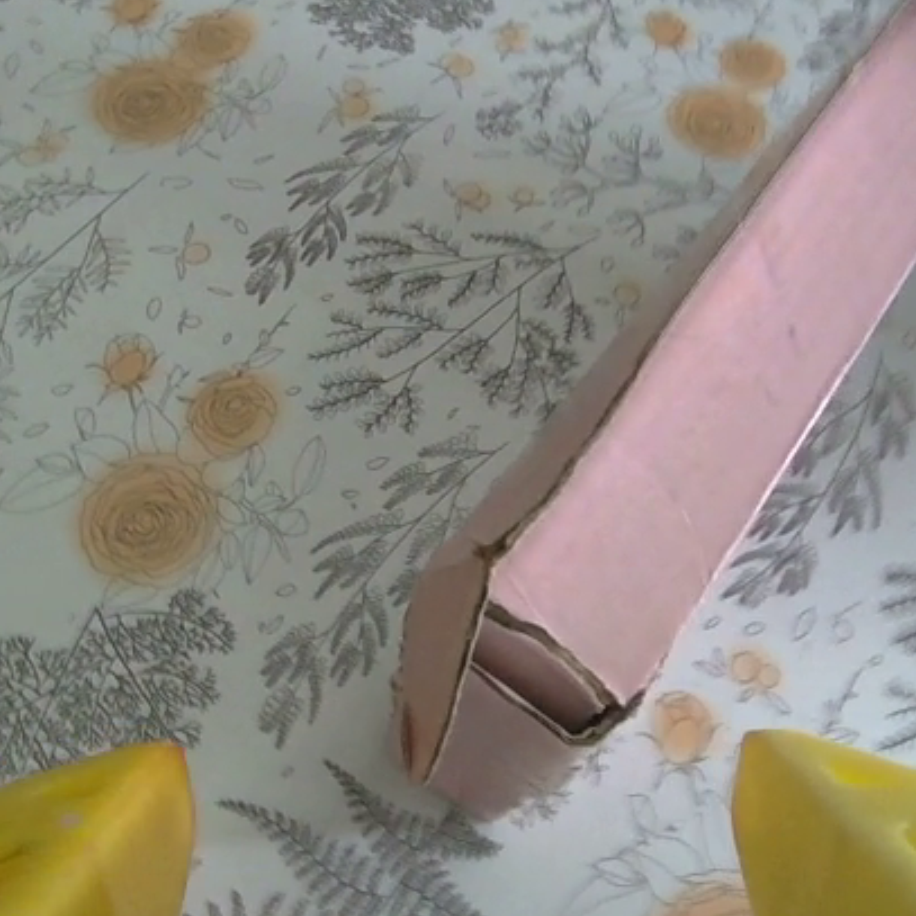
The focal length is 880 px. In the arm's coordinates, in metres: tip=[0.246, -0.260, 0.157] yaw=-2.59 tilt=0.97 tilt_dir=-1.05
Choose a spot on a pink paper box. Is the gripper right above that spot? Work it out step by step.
Pink paper box: pixel (545, 615)
Going straight down, the gripper lands at: (435, 879)
Gap right in the image ≈ 0.009 m
Gap up in the image ≈ 0.019 m
Image right, in the arm's axes = (cos(yaw), sin(yaw)) = (cos(-2.59), sin(-2.59)) = (-0.852, -0.524)
Image up, in the arm's axes = (-sin(yaw), cos(yaw)) = (0.524, -0.852)
Move = gap right * image right + gap up * image up = 0.009 * (-0.852, -0.524) + 0.019 * (0.524, -0.852) = (0.002, -0.021) m
Goal = tip + move = (0.246, -0.260) + (0.002, -0.021) = (0.248, -0.281) m
Distance to move = sqrt(0.002^2 + (-0.021)^2) = 0.021 m
Lined up (within 0.02 m)? 0.021 >= 0.02, so no
